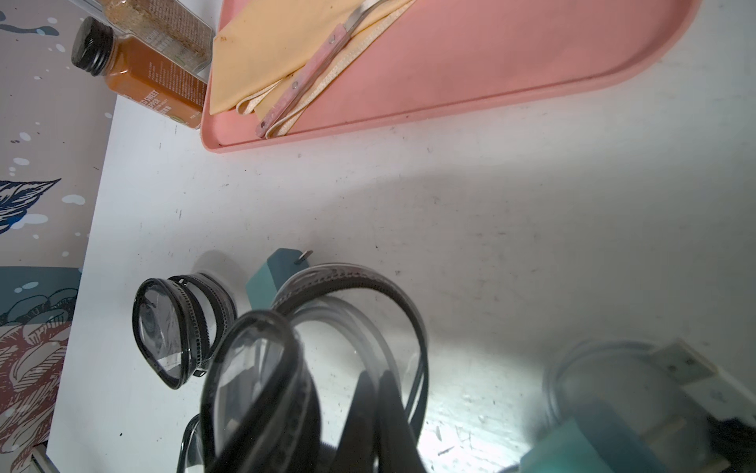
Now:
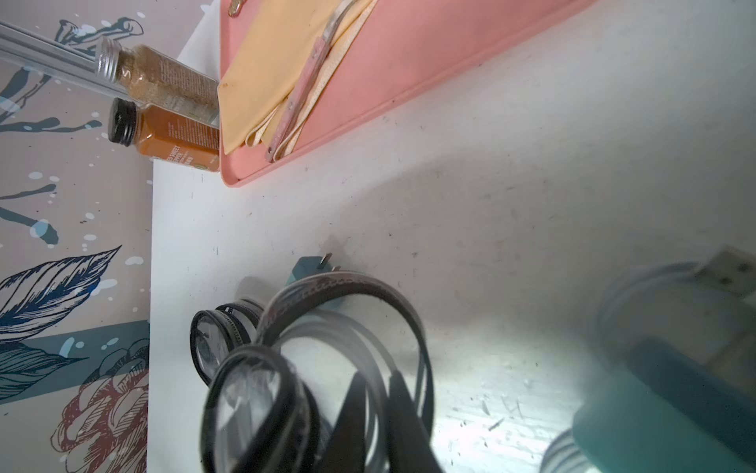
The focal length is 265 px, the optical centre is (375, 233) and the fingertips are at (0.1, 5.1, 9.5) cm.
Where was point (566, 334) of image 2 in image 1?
[526, 380]
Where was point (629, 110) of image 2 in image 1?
[622, 192]
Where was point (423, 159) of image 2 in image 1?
[424, 181]
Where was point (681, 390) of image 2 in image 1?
[621, 459]
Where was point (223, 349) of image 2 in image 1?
[173, 323]
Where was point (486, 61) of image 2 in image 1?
[505, 106]
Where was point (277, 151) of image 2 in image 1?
[271, 128]
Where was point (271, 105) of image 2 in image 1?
[273, 77]
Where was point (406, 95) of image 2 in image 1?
[420, 114]
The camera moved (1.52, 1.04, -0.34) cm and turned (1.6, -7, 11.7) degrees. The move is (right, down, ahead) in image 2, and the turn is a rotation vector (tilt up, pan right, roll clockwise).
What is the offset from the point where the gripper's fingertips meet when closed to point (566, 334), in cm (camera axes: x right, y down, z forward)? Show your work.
Same point in image 1: (526, 380)
Lens distortion: small
With the camera's turn undone = (526, 380) rotated by (-1.6, 7, -11.7) degrees = (607, 363)
Parallax in x = 607 - 566 = 41 px
Pixels from centre = 607 - 375 = 232 px
Depth = (focal length * move right - pixels from centre * move ahead) / parallax = (265 * 1.52 - 232 * (-0.34)) / 41 = (402.8 - (-78.88)) / 41 = 481.68 / 41 = 11.7 cm
Right of the camera ~ 8.4 cm
Down from the camera ~ 4.2 cm
Offset = (right, down, depth) - fingertips = (8.4, 4.2, 11.7) - (0.1, 5.1, 9.5) = (8.3, -0.9, 2.2) cm
Between the fingers? no
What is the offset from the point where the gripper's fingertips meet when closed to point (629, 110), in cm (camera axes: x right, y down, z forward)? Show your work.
Same point in image 1: (622, 192)
Lens distortion: small
With the camera's turn undone = (622, 192) rotated by (-1.6, 7, -11.7) degrees = (673, 136)
Parallax in x = 673 - 629 = 44 px
Pixels from centre = 673 - 375 = 298 px
Depth = (focal length * move right - pixels from centre * move ahead) / parallax = (265 * 1.52 - 298 * (-0.34)) / 44 = (402.8 - (-101.32)) / 44 = 504.12 / 44 = 11.5 cm
Right of the camera ~ 11.1 cm
Down from the camera ~ -5.0 cm
Offset = (right, down, depth) - fingertips = (11.1, -5.0, 11.5) - (0.1, 5.1, 9.5) = (11.0, -10.1, 2.0) cm
Between the fingers? no
